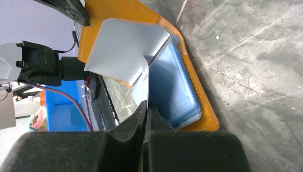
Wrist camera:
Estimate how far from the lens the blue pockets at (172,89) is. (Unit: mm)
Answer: 128 mm from the camera.
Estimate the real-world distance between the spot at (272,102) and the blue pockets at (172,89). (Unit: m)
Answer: 0.067 m
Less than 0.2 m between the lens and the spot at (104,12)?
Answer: Yes
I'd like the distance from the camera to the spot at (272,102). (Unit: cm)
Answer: The spot at (272,102) sits about 7.9 cm away.
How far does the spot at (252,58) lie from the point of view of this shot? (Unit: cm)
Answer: 8.5 cm, roughly.
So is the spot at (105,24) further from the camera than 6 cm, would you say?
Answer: Yes
